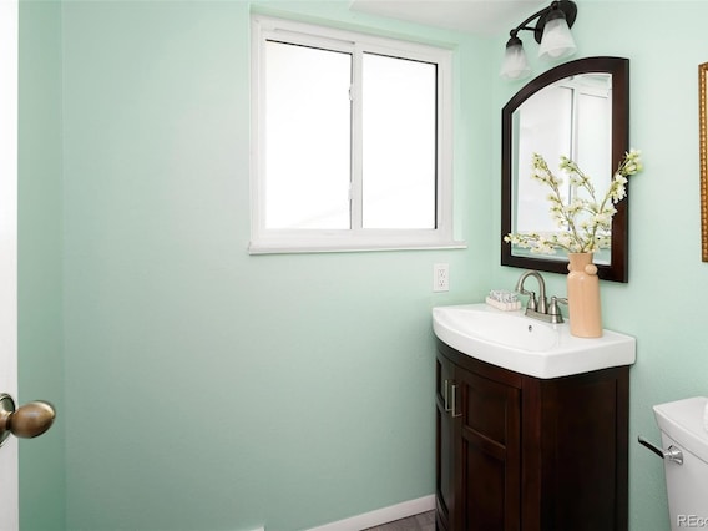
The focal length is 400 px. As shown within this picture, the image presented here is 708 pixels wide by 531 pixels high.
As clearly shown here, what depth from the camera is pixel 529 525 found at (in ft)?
3.77

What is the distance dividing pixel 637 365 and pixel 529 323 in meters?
0.36

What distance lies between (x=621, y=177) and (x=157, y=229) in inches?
59.3

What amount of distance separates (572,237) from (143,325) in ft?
4.92

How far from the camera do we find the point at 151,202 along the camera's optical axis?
1386mm

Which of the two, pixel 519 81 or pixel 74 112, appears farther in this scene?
pixel 519 81

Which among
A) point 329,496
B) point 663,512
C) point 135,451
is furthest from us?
point 329,496

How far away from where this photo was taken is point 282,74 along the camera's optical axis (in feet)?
5.39

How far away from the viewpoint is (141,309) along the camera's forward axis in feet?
4.57

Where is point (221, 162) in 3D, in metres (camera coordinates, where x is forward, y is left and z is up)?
(1.46, 0.48, 0.37)

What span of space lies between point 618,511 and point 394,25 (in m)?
1.97

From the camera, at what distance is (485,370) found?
1.26 metres

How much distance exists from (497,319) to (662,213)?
68 cm

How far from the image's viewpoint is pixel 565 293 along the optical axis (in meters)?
1.56

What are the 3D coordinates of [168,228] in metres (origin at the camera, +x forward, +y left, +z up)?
(1.41, 0.64, 0.13)

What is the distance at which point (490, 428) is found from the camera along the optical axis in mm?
1265

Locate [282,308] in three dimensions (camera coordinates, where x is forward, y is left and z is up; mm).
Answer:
(1568, 279, -168)

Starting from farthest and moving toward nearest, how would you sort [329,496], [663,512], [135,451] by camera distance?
[329,496] > [135,451] > [663,512]

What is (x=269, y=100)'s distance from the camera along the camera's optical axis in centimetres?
163

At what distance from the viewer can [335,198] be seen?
5.76 ft

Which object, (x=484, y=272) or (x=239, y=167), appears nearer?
(x=239, y=167)

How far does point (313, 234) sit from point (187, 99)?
2.23 feet

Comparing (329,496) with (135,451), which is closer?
(135,451)
